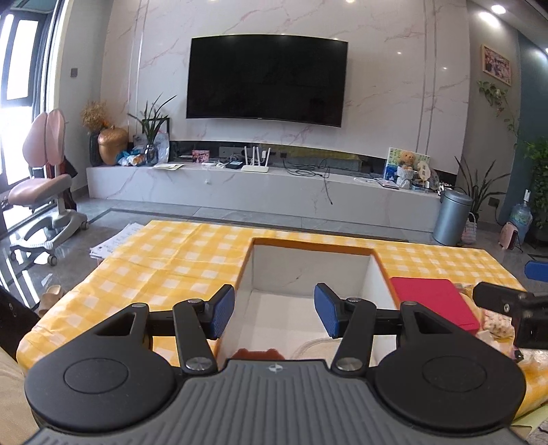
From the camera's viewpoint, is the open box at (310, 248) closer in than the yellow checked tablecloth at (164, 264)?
Yes.
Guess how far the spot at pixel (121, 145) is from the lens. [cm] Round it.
176 cm.
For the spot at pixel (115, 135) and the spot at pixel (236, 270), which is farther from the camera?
The spot at pixel (115, 135).
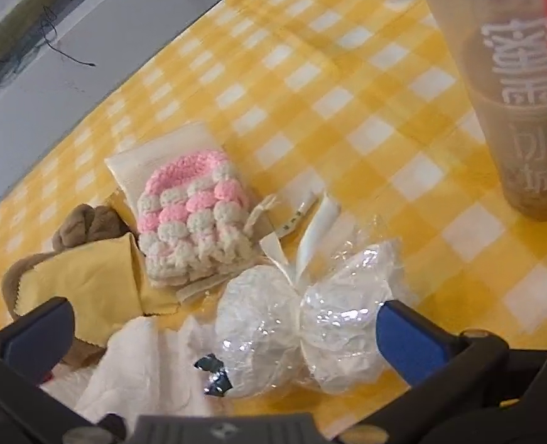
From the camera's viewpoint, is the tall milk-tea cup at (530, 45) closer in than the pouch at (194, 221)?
Yes.
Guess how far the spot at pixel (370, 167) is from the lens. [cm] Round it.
30 cm.
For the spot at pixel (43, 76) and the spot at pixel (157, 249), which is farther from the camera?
The spot at pixel (43, 76).
